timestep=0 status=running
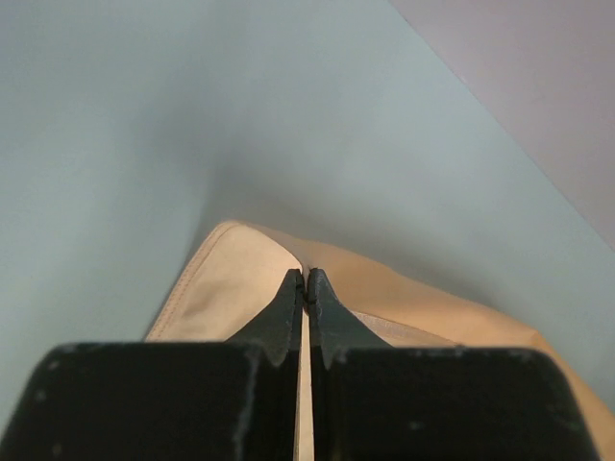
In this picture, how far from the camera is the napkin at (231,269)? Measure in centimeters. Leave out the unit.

24.6

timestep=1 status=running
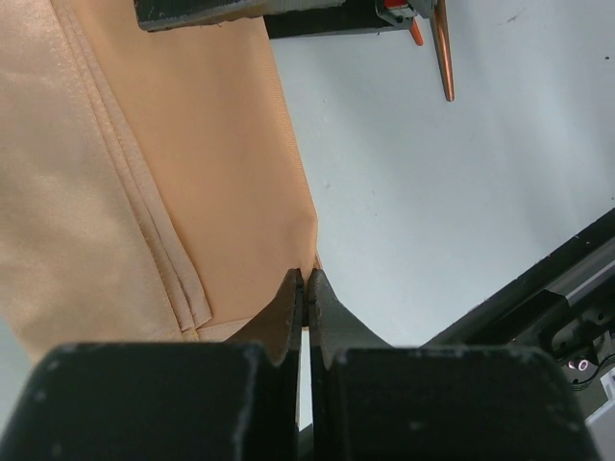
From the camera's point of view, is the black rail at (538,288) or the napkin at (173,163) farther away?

black rail

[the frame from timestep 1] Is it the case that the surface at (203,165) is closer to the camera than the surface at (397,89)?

Yep.

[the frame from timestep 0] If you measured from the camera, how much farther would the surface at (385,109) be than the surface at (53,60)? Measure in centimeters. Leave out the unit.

8.7

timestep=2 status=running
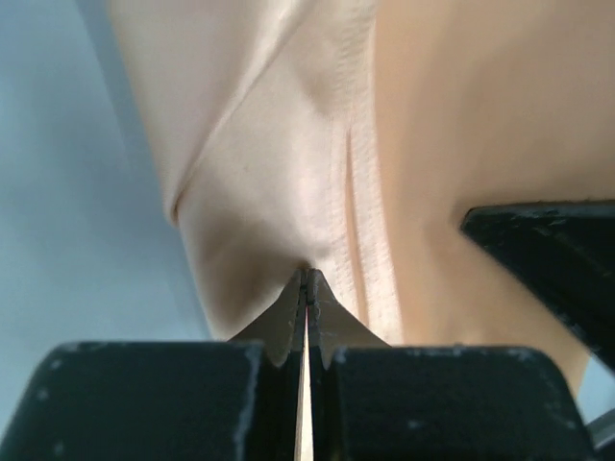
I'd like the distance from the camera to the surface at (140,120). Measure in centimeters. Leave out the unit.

11.1

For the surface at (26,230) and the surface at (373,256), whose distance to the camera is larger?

surface at (373,256)

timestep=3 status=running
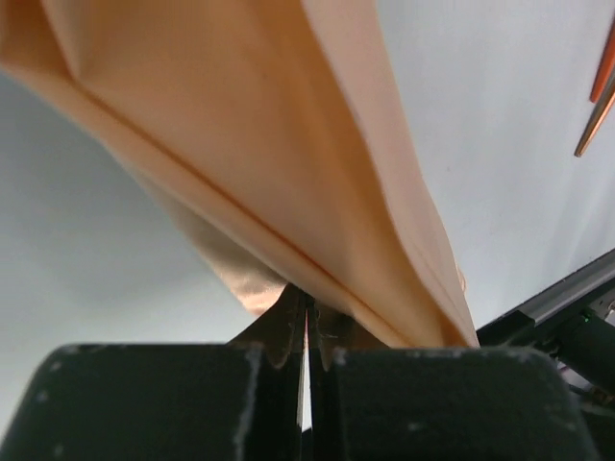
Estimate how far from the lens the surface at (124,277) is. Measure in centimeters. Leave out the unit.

12.7

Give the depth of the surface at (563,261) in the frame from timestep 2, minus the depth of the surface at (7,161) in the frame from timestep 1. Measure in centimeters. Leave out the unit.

-3.2

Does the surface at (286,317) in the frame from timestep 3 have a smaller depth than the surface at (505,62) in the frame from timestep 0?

Yep.

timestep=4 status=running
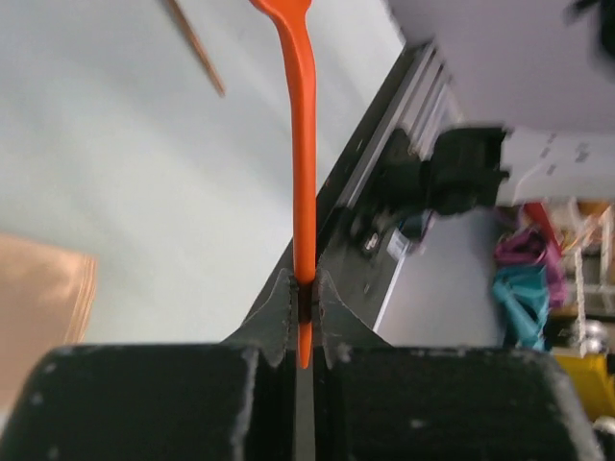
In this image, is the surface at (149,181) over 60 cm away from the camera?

Nope.

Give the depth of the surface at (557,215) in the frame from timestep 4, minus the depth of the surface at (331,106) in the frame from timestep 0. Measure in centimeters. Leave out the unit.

55.2

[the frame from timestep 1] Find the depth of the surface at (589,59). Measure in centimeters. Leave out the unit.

25.4

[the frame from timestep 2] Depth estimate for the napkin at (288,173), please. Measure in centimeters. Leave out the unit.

12.5

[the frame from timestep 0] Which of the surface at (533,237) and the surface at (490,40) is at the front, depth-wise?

surface at (490,40)

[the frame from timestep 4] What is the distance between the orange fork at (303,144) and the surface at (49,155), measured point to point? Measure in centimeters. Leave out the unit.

21.2

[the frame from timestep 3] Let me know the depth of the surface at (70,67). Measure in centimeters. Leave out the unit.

8.7

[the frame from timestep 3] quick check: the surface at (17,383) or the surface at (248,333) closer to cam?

surface at (248,333)

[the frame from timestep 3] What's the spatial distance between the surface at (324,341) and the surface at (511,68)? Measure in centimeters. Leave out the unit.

17.6

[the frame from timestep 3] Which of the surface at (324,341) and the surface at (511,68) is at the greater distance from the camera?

surface at (511,68)

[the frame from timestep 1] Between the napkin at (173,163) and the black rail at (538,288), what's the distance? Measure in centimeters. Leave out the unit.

27.6

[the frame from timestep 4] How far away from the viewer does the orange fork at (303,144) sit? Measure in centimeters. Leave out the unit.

10.7

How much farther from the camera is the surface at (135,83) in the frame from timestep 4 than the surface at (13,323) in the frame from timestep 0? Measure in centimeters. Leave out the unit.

7.8

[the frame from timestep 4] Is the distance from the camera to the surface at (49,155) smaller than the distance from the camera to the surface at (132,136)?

Yep.

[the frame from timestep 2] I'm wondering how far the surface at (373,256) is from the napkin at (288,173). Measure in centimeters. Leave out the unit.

5.4

